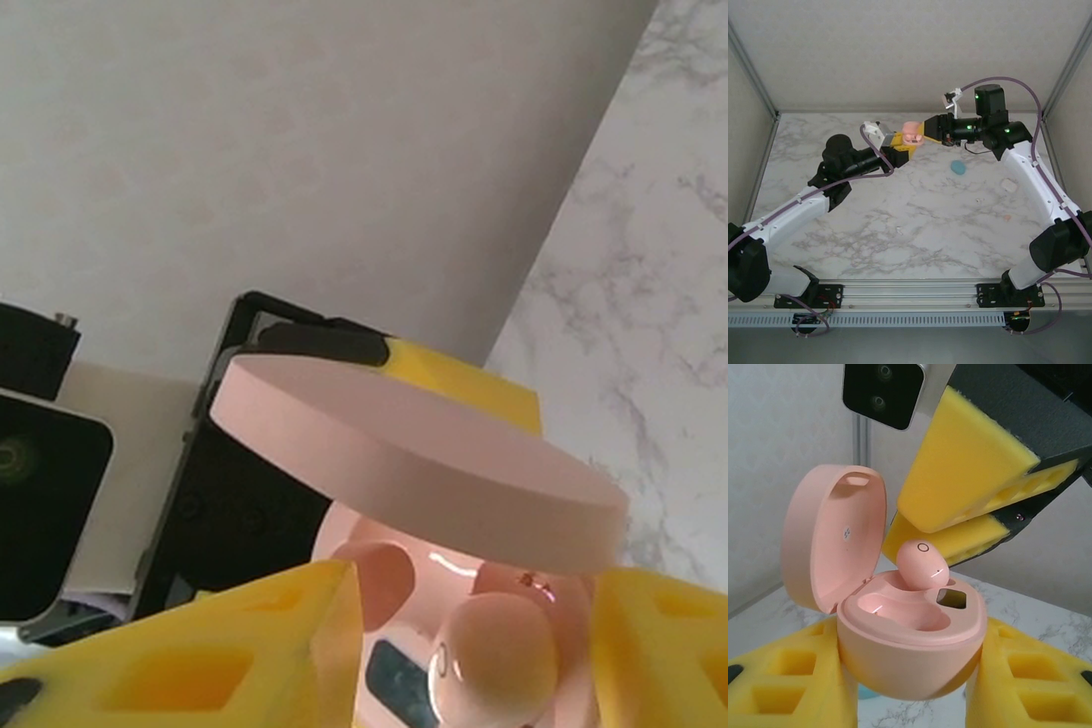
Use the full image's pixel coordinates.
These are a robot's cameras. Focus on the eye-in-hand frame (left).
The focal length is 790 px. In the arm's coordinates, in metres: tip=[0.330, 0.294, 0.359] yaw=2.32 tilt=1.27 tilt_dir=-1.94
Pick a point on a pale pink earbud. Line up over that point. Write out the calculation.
Pale pink earbud: pixel (496, 665)
Spot straight below the gripper: (528, 605)
Offset right in the image ≈ -0.004 m
Offset up in the image ≈ -0.007 m
Image right, in the arm's axes = (cos(yaw), sin(yaw)) = (cos(2.32), sin(2.32)) = (-0.681, 0.732)
Image up, in the arm's axes = (-sin(yaw), cos(yaw)) = (-0.732, -0.681)
Move = offset right * image right + offset up * image up = -0.004 * (-0.681, 0.732) + (-0.007) * (-0.732, -0.681) = (0.008, 0.002) m
Target = tip + move = (0.330, 0.294) + (0.008, 0.002) = (0.338, 0.296) m
Length of the move = sqrt(0.008^2 + 0.002^2) = 0.008 m
Lined up before the move (within 0.02 m)? 0.008 < 0.02, so yes
